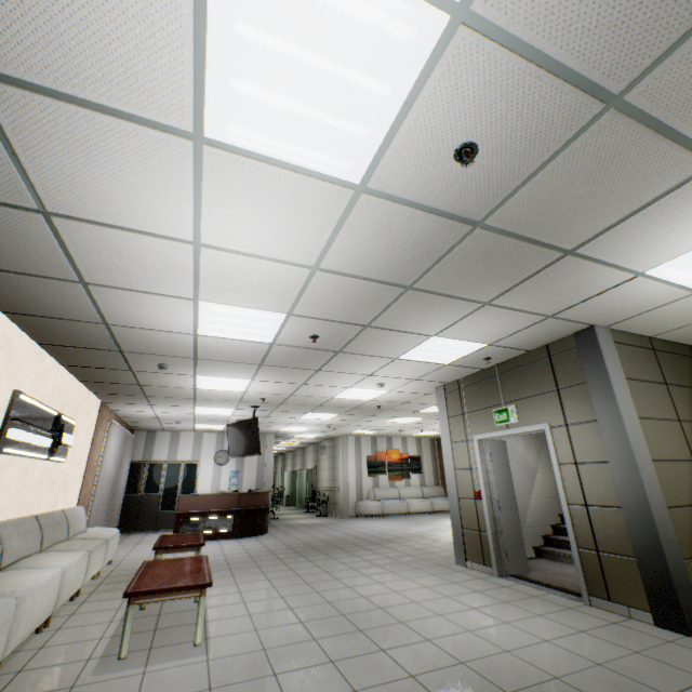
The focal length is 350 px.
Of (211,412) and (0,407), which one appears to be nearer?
(0,407)

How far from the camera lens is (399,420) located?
1157 centimetres

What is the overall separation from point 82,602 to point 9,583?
6.17 ft

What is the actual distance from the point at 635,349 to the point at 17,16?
6.39 m

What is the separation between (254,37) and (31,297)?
11.8 feet

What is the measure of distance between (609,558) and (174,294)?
18.8 feet

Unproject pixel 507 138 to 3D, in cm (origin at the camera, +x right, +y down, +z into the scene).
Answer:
(93, -119, 199)

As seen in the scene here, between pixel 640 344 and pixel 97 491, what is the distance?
439 inches

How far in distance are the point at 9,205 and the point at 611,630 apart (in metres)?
6.41

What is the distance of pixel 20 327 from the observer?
419 centimetres

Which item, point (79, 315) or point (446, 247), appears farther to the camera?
point (79, 315)

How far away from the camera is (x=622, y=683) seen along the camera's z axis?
2.61 metres

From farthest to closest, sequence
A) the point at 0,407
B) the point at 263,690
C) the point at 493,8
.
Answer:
the point at 0,407 > the point at 263,690 > the point at 493,8

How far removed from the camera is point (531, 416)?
17.2 feet

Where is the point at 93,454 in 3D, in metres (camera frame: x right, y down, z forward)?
(-5.71, 2.46, 7.83)

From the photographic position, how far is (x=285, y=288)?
137 inches

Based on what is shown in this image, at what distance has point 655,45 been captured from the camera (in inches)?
61.9

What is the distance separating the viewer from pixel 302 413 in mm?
10039

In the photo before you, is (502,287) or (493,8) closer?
(493,8)

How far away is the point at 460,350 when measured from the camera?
533cm

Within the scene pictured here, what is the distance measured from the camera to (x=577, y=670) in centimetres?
279

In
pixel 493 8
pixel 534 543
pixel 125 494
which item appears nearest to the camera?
pixel 493 8

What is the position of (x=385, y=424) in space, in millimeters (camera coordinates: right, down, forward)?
(1417, 2814, 12422)
